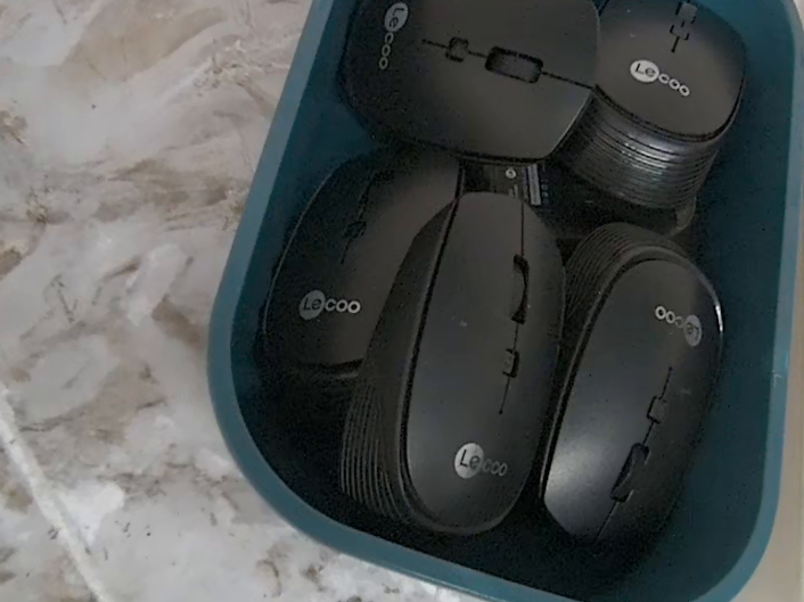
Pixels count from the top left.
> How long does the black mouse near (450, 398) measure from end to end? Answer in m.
~0.087 meters
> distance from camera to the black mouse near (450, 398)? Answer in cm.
~19.6 centimeters
